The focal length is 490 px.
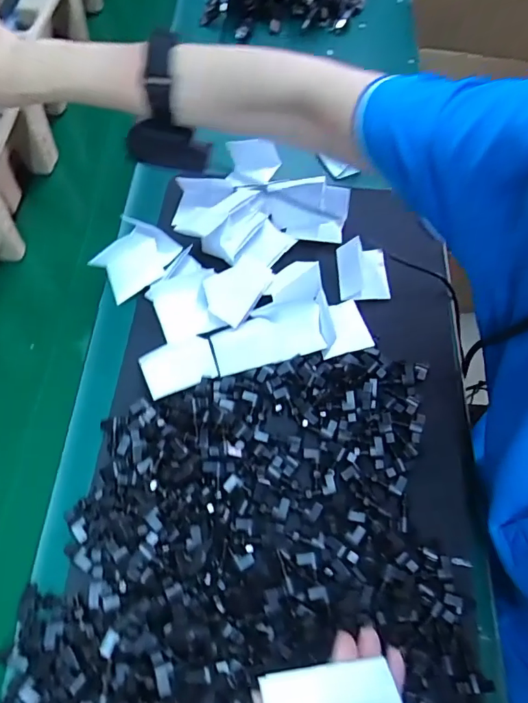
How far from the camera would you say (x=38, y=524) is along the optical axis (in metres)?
0.50

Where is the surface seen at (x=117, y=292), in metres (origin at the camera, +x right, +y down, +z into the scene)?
(-0.144, -0.058, 0.480)

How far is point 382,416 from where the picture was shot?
420 millimetres

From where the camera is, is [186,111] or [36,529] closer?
[186,111]

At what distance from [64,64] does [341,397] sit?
0.34 metres

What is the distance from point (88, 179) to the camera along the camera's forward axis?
26.20 inches

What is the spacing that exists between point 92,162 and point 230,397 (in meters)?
0.42

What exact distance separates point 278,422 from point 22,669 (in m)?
0.25

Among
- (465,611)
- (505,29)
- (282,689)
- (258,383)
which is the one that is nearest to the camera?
(282,689)

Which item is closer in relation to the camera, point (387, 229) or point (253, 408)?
point (253, 408)

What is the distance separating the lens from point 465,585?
0.37 meters

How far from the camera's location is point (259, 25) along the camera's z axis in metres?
0.69

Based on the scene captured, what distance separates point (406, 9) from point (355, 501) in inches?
28.83

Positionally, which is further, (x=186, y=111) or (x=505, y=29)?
(x=505, y=29)

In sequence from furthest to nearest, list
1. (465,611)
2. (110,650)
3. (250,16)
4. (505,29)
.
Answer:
(505,29) > (250,16) > (465,611) > (110,650)

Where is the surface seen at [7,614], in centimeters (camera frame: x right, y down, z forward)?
(-23.9, 24.5, 45.4)

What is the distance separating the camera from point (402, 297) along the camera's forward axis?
47.4 centimetres

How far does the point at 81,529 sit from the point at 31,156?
40.1 centimetres

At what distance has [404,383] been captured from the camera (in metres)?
0.44

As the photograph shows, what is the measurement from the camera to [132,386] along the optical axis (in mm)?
418

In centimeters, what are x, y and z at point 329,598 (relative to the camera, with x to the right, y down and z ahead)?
(4.5, 16.8, 33.2)

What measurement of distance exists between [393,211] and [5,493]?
49.2 centimetres

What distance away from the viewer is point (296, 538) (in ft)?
1.22
